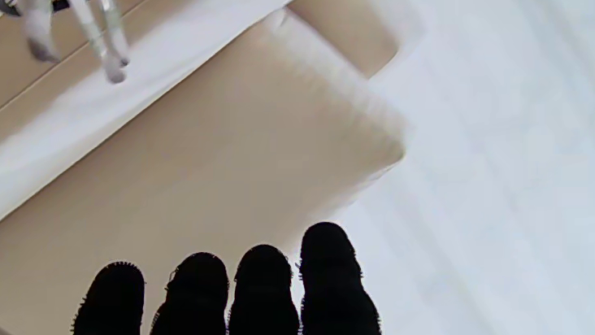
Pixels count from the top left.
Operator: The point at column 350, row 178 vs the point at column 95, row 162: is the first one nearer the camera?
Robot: No.
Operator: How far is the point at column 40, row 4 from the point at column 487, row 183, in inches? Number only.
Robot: 22.2
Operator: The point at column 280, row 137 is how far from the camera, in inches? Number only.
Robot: 18.7
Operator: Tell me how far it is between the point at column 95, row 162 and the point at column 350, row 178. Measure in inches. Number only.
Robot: 10.4
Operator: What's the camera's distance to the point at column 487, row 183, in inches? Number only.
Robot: 23.5
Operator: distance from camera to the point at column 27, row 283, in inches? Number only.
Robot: 14.1
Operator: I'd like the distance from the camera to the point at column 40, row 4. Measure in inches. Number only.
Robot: 5.7
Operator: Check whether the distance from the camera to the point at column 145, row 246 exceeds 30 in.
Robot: No.
